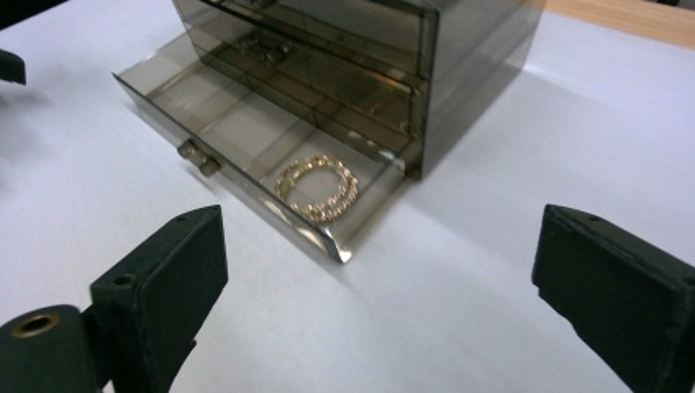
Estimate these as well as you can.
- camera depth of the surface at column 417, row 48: 5.7 inches
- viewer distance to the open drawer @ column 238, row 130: 10.1 inches
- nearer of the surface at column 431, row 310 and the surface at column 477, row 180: The surface at column 431, row 310
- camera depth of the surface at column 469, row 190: 8.1 inches
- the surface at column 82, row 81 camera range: 12.6 inches
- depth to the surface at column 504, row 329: 6.3 inches
